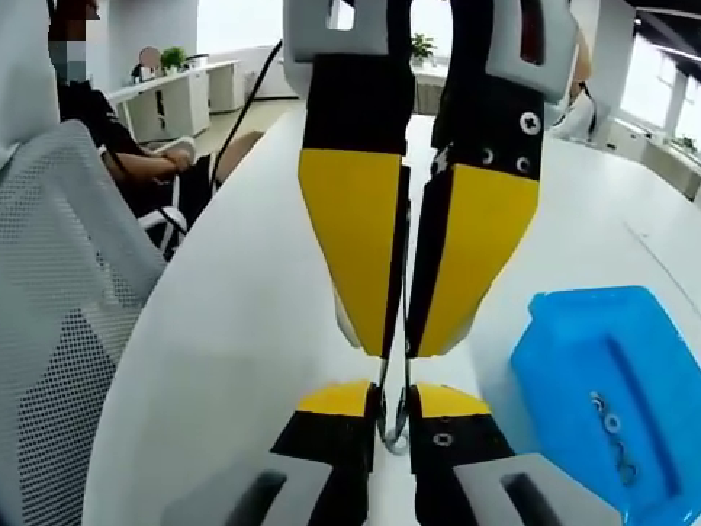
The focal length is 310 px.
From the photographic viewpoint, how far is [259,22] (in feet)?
10.722

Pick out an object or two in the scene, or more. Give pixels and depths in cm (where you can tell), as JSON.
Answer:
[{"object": "tweezers", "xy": [401, 410]}, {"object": "container", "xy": [655, 324], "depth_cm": 13.3}]

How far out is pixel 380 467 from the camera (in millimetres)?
129

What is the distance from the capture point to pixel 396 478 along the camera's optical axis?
123mm

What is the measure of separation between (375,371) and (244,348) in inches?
3.26

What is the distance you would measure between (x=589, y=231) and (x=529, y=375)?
266mm

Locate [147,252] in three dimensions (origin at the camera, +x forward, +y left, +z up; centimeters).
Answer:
(22.6, 18.0, 0.6)

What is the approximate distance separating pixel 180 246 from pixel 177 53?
3782 mm

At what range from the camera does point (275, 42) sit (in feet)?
11.413

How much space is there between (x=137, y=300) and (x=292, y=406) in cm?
17.5

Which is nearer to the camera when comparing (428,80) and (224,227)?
(224,227)

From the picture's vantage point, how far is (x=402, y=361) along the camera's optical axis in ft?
0.588

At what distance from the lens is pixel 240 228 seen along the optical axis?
28.1 cm

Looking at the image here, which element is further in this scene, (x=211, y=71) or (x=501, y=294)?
(x=211, y=71)

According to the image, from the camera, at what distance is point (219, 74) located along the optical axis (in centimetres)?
323.8

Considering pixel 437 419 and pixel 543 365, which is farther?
pixel 543 365

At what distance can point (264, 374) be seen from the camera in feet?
0.557

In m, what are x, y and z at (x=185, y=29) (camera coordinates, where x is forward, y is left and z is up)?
(3.179, 2.748, 3.437)
